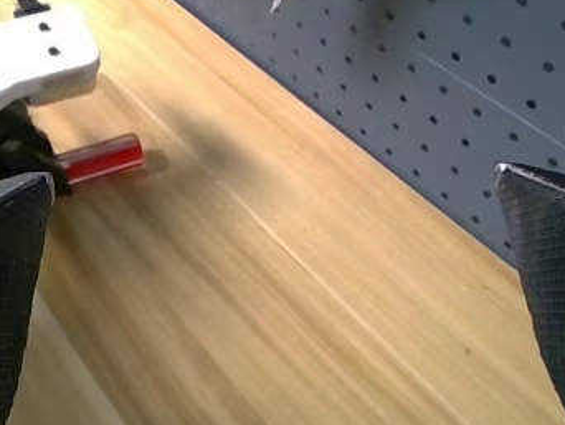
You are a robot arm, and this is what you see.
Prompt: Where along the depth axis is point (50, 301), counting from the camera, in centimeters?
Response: Around 38.5 centimeters

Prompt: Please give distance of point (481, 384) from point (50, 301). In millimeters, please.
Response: Around 248 millimeters

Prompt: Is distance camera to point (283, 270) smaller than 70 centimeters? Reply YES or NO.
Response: YES

